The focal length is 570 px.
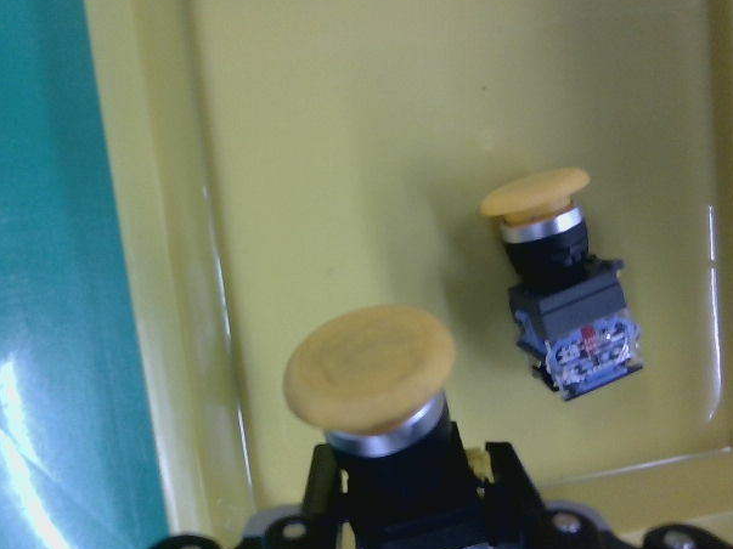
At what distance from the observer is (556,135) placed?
215 mm

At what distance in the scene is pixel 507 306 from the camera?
8.62 inches

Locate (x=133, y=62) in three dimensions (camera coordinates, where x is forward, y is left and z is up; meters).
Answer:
(0.178, 0.073, 0.067)

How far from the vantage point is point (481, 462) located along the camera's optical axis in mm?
146

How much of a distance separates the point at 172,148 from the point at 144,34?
0.122 ft

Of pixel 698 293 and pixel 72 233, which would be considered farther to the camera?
pixel 698 293

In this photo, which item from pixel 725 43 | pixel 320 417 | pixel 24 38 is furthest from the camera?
pixel 725 43

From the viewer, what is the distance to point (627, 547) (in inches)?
4.40

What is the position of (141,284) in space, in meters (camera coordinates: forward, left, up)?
(0.182, 0.072, -0.003)

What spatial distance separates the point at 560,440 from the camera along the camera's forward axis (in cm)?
22.6

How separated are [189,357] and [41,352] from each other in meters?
0.057

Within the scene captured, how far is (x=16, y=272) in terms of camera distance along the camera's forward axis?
0.653 feet

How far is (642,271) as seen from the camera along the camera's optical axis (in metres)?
0.223

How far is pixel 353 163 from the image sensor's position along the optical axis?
0.681ft

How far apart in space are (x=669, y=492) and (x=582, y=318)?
93 millimetres

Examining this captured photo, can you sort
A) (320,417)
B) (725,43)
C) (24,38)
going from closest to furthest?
1. (320,417)
2. (24,38)
3. (725,43)

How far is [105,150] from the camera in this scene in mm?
198

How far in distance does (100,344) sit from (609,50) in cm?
21.9

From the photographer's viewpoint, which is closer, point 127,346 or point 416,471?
point 416,471

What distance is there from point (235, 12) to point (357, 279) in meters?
0.104

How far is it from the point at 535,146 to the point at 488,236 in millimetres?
39

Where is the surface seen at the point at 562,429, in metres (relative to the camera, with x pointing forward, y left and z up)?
(0.225, -0.078, -0.062)

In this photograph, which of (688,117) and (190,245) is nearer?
(190,245)
